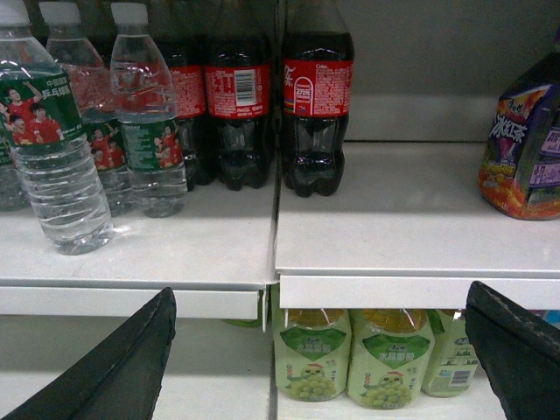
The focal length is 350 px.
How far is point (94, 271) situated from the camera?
1.085ft

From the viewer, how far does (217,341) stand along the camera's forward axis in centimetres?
57.1

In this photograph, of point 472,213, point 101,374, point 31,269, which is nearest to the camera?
point 101,374

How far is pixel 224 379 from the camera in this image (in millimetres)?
513

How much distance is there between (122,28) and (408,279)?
0.359 meters

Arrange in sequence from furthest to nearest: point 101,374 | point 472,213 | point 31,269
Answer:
1. point 472,213
2. point 31,269
3. point 101,374

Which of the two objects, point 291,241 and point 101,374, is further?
point 291,241

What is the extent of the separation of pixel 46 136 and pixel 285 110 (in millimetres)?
240

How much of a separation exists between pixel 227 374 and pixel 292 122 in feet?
1.229

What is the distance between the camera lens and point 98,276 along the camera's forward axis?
1.069 feet

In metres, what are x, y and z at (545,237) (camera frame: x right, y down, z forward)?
(0.272, 0.020, 0.366)

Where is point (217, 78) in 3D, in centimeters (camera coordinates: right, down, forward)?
(-8.0, -16.0, 39.7)

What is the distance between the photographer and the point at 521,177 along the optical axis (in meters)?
0.376

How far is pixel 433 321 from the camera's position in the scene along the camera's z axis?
42.7 cm

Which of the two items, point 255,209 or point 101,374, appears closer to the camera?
point 101,374

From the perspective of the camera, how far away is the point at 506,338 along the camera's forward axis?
0.267 ft

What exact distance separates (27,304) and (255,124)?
30.2 cm

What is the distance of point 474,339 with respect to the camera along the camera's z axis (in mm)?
94

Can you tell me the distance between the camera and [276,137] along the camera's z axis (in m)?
0.527

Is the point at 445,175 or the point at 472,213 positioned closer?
the point at 472,213

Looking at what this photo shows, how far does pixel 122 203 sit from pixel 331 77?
0.918 ft

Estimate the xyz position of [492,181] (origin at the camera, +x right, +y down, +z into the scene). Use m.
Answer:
(0.243, -0.044, 0.412)

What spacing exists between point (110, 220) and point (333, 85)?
0.921 ft
